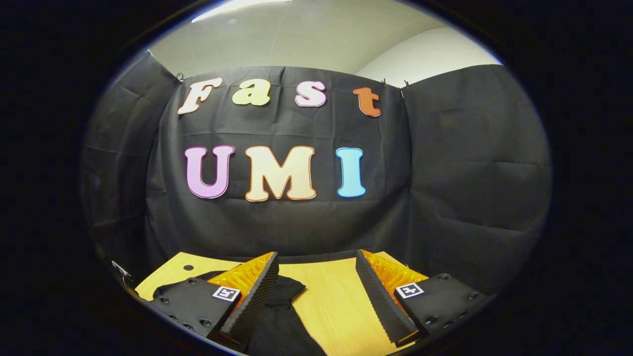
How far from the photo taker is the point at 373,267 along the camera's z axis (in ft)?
0.349

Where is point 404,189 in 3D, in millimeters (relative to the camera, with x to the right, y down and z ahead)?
(595, -30, 946)

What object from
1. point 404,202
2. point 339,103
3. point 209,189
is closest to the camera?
point 209,189

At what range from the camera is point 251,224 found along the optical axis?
0.737 metres

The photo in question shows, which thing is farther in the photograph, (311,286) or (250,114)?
(250,114)

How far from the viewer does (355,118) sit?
0.858 m

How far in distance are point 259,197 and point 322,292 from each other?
1.781ft

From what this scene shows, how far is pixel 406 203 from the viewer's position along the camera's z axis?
3.113ft

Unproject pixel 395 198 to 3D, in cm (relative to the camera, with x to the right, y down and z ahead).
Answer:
(51.8, 3.4, 92.7)

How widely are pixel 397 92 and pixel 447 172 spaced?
81.9 cm

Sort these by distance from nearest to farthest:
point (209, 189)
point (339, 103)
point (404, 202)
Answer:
point (209, 189) < point (339, 103) < point (404, 202)

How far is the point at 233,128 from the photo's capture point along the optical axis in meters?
0.702

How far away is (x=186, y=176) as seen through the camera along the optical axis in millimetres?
638

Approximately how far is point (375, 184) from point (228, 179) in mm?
778

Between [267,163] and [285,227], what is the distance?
0.358m

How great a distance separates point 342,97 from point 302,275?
111.1 cm

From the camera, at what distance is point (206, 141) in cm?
66.3

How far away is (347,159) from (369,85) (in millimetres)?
734

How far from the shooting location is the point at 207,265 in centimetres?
55.6

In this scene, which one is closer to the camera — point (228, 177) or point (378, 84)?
point (228, 177)

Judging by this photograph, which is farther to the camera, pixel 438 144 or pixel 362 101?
pixel 362 101

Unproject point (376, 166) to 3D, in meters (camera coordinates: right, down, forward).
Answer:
(0.366, -0.178, 0.877)

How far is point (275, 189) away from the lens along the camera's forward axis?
0.756 m
